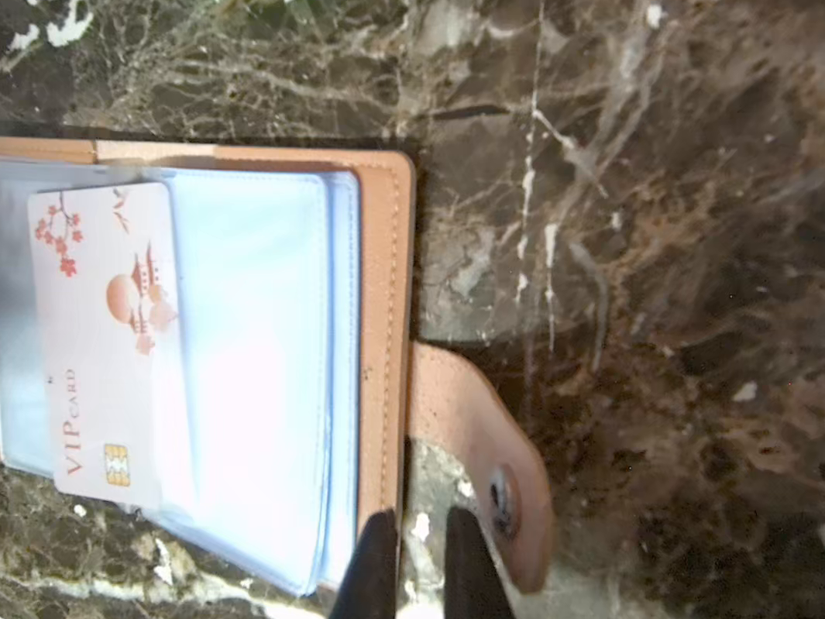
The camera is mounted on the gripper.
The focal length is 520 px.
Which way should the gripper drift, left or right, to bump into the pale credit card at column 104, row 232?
left
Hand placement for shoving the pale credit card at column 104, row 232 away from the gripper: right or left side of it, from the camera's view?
right
